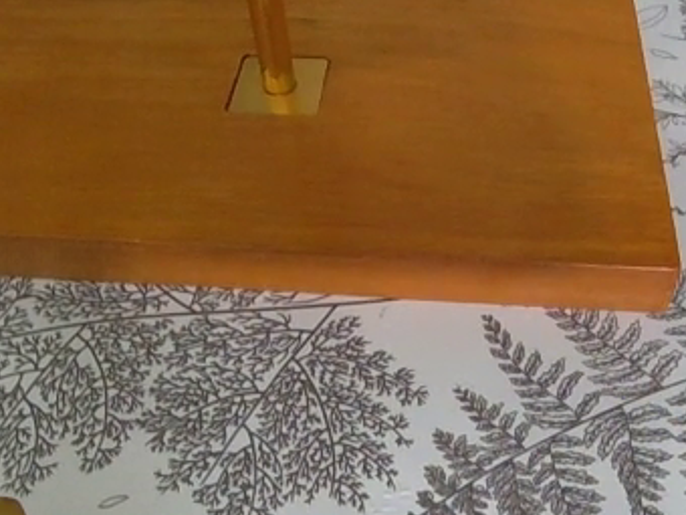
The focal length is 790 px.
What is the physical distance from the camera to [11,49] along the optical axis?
0.807 feet

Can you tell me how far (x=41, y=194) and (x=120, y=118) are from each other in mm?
32

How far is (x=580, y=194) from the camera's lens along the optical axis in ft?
0.630

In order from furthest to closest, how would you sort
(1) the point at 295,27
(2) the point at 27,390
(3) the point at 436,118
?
(1) the point at 295,27
(3) the point at 436,118
(2) the point at 27,390

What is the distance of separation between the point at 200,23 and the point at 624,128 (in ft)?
0.435

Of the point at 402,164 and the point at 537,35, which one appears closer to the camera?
the point at 402,164

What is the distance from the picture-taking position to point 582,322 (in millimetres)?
190

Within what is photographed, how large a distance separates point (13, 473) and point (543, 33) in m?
0.184

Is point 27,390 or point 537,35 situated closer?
point 27,390

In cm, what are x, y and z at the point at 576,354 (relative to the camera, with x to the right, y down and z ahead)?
(5.6, 2.3, 18.4)

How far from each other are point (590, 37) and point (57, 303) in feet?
0.551

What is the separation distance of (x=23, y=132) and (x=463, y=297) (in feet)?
0.421

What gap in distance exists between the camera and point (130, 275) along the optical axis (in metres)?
0.205

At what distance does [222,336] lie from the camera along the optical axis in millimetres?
196

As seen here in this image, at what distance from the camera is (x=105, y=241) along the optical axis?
7.75 inches

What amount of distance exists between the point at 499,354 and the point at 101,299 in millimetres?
101

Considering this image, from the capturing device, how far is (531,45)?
0.754ft

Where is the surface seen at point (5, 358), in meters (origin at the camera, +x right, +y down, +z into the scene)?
(-0.081, 0.024, 0.198)

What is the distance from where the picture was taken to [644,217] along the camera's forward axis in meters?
0.186

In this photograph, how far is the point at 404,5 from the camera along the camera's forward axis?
247 millimetres

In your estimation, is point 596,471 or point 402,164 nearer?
point 596,471

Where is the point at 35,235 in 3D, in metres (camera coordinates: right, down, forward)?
(-0.075, -0.006, 0.199)

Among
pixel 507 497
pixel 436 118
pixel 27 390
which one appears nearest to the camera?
pixel 507 497
